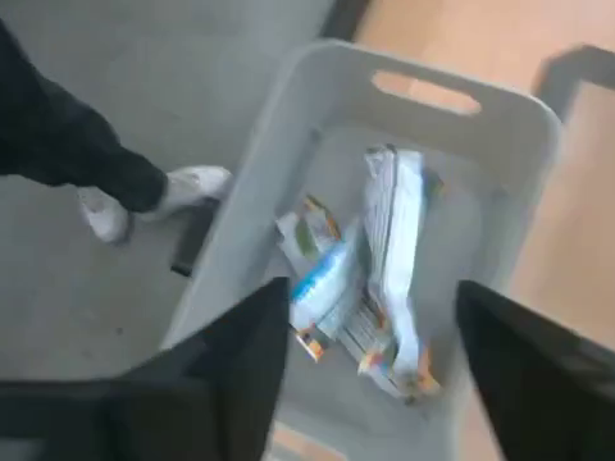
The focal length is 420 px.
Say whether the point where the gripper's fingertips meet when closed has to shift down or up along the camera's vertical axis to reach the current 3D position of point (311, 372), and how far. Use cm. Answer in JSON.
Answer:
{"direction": "down", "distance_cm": 7.0}

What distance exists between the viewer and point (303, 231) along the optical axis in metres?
0.263

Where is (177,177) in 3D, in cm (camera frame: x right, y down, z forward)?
(-36.2, -14.9, 118.7)

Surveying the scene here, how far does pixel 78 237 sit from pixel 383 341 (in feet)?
4.203

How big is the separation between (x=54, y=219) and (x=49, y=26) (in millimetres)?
745

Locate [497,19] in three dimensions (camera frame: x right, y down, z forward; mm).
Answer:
(133, -147, 278)

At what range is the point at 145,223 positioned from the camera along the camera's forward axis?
49.53 inches

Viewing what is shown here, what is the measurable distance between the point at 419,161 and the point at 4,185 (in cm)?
154.2

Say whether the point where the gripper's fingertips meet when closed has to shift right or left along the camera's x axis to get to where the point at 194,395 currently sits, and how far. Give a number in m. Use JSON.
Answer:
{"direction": "left", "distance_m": 0.031}

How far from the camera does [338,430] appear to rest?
0.247 m

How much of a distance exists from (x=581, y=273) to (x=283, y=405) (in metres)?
0.198

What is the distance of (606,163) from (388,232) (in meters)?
0.151

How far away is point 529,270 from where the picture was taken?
0.809 ft

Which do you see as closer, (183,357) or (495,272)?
(183,357)

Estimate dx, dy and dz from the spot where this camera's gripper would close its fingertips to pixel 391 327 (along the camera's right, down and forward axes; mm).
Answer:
(31, 37, 127)

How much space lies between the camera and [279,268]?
0.890 feet

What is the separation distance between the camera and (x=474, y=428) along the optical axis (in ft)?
0.779

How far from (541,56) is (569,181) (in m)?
0.088

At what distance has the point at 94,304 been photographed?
123.9 centimetres

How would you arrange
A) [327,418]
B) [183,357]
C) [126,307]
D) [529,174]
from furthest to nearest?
[126,307], [327,418], [529,174], [183,357]

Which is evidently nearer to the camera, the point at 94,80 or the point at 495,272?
the point at 495,272

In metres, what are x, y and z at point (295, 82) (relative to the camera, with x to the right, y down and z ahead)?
(-0.006, -0.076, 0.213)

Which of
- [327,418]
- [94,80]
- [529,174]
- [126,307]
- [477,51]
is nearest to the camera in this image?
[529,174]

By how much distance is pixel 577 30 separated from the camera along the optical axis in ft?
0.874

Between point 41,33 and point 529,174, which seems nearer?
point 529,174

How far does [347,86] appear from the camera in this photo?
23.5 centimetres

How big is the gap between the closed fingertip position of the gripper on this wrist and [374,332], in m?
0.141
